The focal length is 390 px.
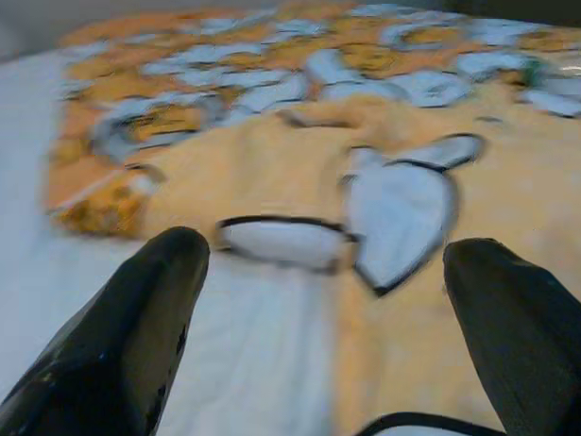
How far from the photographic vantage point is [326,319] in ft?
0.827

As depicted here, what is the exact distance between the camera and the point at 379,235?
0.255m

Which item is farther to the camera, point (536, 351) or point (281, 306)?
point (281, 306)

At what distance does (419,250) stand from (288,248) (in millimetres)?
92

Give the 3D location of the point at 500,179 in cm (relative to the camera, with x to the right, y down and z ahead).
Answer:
(14.1, -2.6, 25.7)

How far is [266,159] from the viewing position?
0.342 meters

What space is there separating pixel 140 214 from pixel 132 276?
0.276 metres

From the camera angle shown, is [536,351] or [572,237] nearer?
[536,351]

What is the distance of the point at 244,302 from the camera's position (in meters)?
0.269

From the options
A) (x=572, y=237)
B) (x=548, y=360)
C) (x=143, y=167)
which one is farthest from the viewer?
(x=143, y=167)

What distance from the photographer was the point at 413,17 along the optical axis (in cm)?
82.6

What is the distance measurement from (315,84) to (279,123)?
19.1 centimetres

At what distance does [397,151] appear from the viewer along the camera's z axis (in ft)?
1.034

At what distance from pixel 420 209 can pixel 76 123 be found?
1.609ft

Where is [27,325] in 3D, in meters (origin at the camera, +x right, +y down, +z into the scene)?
(-0.188, 0.077, 0.278)

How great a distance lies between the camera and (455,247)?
10.3 centimetres

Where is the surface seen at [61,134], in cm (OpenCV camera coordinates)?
(-30.6, -11.2, 51.9)

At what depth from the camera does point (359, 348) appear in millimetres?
220

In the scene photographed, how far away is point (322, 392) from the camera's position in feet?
0.719

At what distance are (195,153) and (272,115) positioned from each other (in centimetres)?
9.5

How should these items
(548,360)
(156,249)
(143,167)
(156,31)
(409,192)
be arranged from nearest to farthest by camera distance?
(548,360), (156,249), (409,192), (143,167), (156,31)

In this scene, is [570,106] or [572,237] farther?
[570,106]

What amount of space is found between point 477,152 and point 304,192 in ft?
0.426
